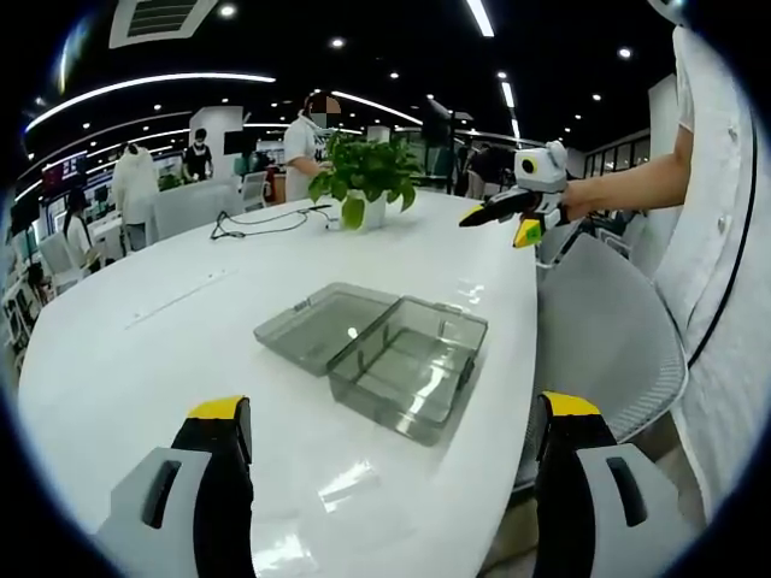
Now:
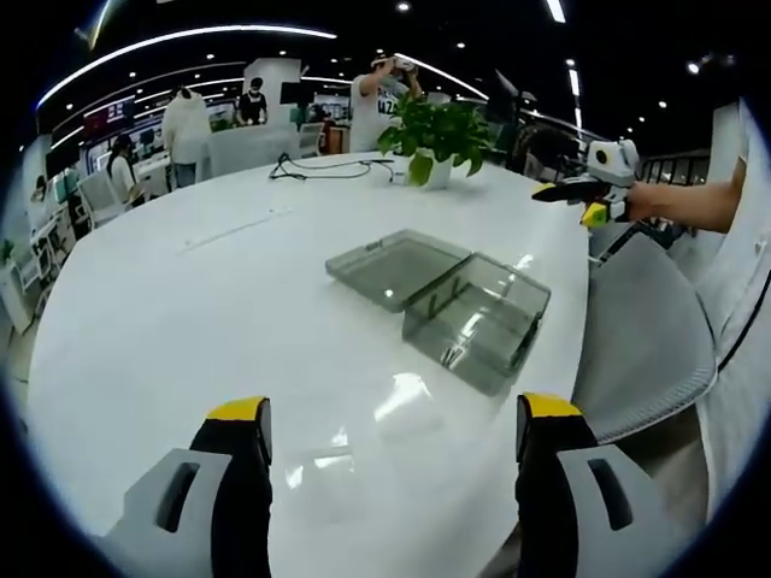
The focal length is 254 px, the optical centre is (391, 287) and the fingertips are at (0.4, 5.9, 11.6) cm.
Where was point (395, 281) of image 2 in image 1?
[323, 340]
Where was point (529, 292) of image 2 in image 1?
[465, 327]
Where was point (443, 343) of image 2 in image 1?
[377, 399]
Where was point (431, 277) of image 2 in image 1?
[357, 332]
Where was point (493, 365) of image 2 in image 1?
[431, 413]
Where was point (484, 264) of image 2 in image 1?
[414, 306]
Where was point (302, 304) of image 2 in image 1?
[238, 374]
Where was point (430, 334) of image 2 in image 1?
[362, 391]
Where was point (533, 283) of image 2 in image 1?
[467, 317]
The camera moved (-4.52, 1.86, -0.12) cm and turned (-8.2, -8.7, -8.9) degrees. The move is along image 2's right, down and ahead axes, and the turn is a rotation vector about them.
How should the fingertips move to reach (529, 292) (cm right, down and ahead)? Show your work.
Match in image 1: (465, 327)
Lens distortion: too large to triangulate
Depth by eye ≈ 28.6 cm
Right of the camera ≈ 17.4 cm
Down from the camera ≈ 0.5 cm
From the fingertips = (right, down, depth) − fingertips = (17.4, 0.5, 28.6) − (0.4, 5.9, 11.6) = (17.0, -5.4, 17.0) cm
Between the fingers? no
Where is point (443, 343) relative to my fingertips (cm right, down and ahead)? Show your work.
Match in image 1: (377, 399)
Lens distortion: too large to triangulate
Depth by eye ≈ 20.8 cm
Right of the camera ≈ 4.5 cm
Down from the camera ≈ 4.7 cm
From the fingertips = (right, down, depth) − fingertips = (4.5, 4.7, 20.8) − (0.4, 5.9, 11.6) = (4.1, -1.2, 9.2) cm
Between the fingers? no
